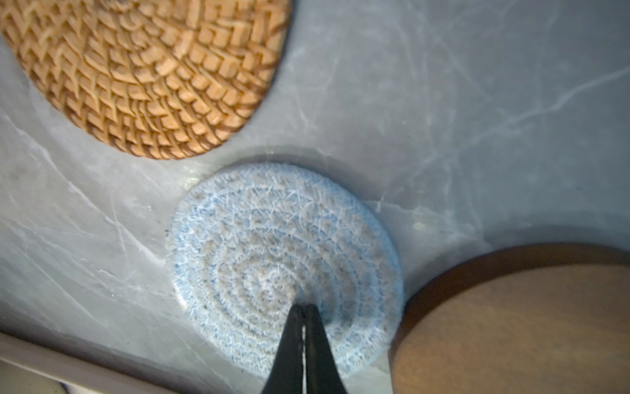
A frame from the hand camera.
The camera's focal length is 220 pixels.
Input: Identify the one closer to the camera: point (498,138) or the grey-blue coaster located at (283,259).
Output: Point (498,138), I think.
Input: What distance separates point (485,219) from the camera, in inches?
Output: Somewhere near 3.0 in.
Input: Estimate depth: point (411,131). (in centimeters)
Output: Its depth is about 7.0 cm.
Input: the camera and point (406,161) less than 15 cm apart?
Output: yes
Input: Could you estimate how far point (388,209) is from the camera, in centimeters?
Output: Roughly 8.0 cm.
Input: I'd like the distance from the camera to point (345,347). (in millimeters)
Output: About 95 mm.
